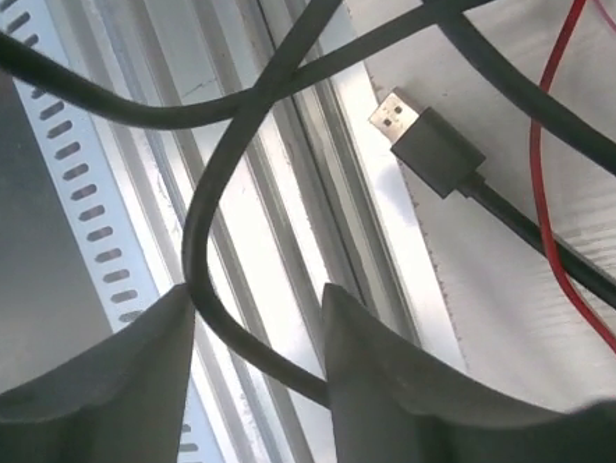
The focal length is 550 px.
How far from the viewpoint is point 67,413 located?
0.067 m

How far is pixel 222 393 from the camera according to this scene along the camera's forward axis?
259 millimetres

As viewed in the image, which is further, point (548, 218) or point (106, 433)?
point (548, 218)

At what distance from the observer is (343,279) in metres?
0.225

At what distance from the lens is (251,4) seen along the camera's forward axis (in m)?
0.215

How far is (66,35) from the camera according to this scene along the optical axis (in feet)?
0.807

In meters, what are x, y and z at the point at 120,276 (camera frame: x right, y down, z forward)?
(-0.094, 0.023, 0.266)

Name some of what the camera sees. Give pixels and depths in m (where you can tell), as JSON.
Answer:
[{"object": "red wire", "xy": [540, 190]}, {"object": "USB plug", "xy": [429, 144], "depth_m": 0.195}]

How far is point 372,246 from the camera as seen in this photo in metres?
0.218

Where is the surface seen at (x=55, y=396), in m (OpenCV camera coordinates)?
(-0.036, 0.024, 0.075)

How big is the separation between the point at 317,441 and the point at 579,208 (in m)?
0.146

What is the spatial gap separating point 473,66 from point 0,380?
316 millimetres

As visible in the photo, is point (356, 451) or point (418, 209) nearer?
point (356, 451)

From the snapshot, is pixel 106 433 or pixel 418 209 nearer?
pixel 106 433

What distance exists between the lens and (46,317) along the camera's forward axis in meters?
0.292

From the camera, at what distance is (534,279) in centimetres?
19.9

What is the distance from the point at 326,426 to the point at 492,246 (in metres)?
0.108

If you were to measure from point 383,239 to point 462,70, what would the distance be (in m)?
0.067
